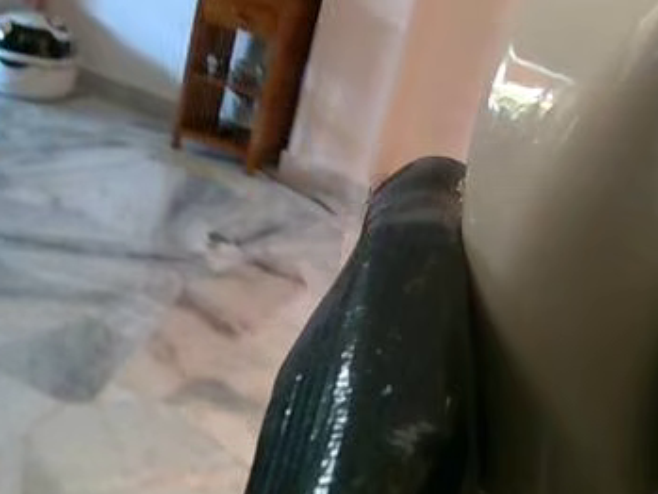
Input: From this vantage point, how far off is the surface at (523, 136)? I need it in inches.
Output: Maybe 2.5 inches.
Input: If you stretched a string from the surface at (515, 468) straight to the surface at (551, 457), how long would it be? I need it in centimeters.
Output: Somewhere around 0.3 centimeters.
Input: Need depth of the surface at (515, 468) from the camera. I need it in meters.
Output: Somewhere near 0.069 meters.
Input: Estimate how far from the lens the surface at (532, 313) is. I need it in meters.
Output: 0.064 meters.
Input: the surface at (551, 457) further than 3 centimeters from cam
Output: yes
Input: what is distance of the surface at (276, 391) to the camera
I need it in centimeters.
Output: 6.4 centimeters from the camera.
